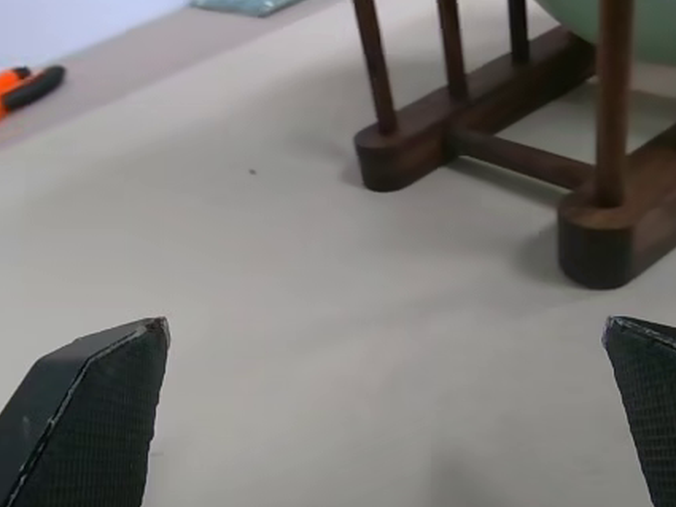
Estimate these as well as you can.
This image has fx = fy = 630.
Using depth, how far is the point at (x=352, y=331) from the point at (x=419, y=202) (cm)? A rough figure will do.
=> Around 7 cm.
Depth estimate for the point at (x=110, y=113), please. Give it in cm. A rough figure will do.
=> Around 39 cm.
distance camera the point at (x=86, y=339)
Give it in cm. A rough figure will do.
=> Around 8 cm.
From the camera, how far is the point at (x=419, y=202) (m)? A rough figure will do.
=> Around 0.22 m.
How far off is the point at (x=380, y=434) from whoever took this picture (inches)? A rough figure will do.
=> Around 6 in.
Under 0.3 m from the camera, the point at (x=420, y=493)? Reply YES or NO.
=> YES.
